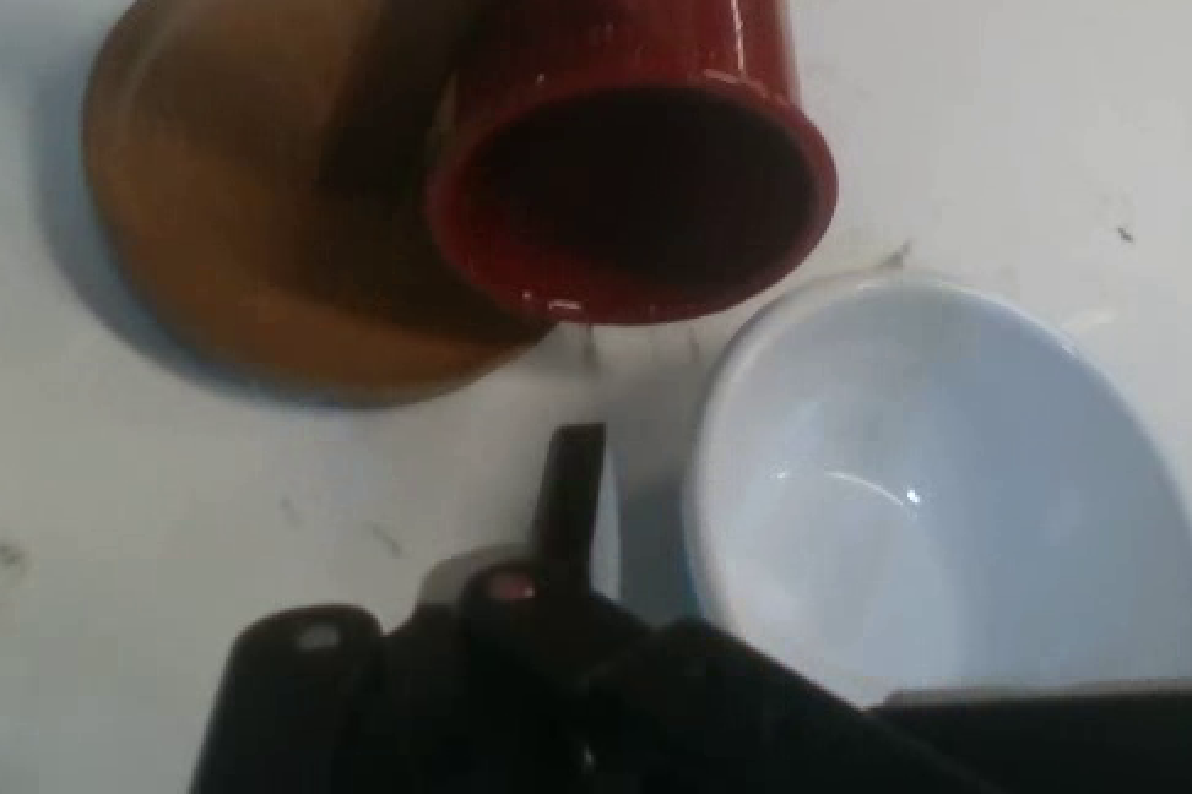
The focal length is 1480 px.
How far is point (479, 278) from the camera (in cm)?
37.0
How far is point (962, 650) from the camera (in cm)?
40.9
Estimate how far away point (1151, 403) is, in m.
0.500
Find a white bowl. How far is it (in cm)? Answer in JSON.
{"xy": [930, 501], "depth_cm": 42.7}
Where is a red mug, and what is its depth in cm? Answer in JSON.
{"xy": [631, 175], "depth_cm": 41.3}
